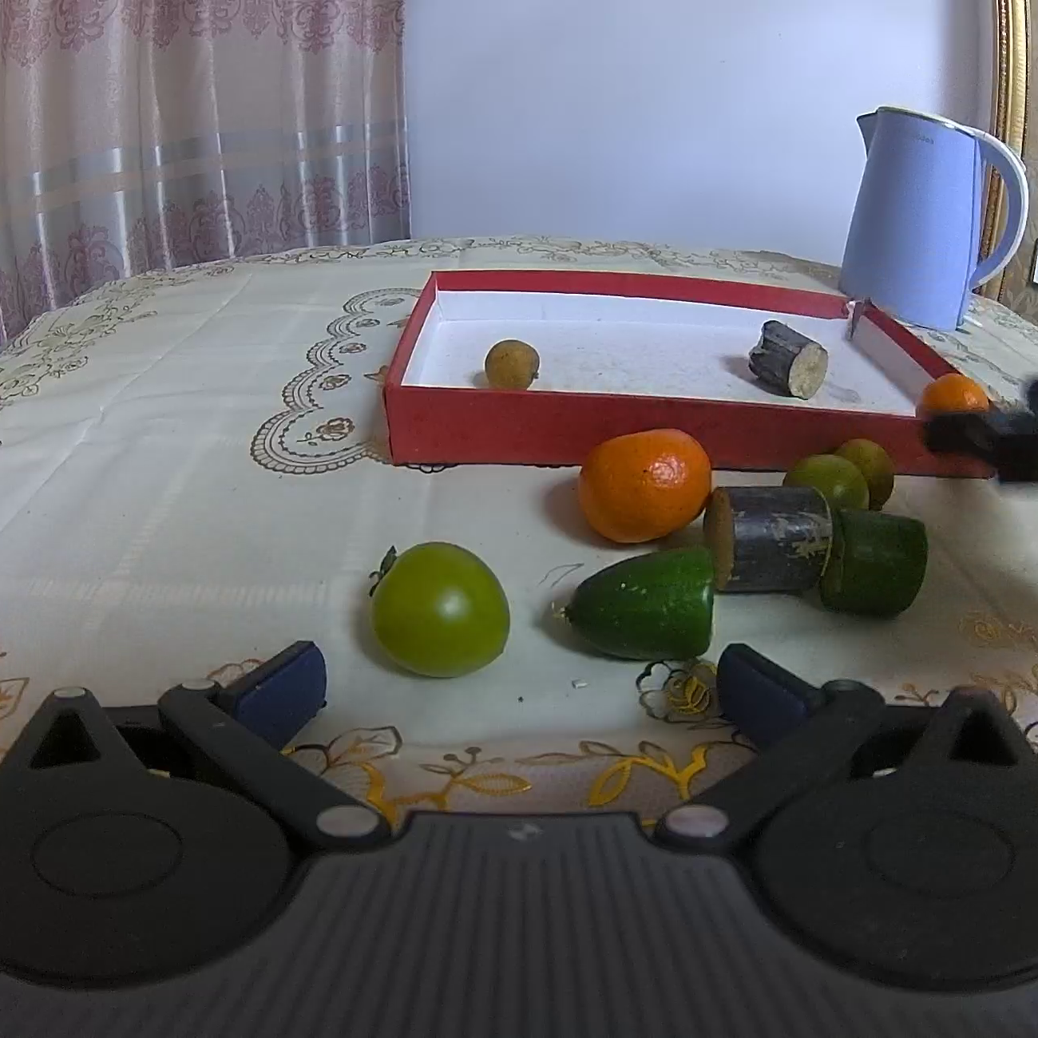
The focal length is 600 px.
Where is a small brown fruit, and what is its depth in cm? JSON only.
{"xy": [510, 366], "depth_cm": 27.9}
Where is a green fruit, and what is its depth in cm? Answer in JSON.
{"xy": [440, 611], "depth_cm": 14.1}
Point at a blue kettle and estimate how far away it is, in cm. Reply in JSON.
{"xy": [914, 261], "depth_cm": 47.8}
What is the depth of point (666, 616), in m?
0.148
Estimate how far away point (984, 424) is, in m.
0.147
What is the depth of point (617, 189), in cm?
110.0
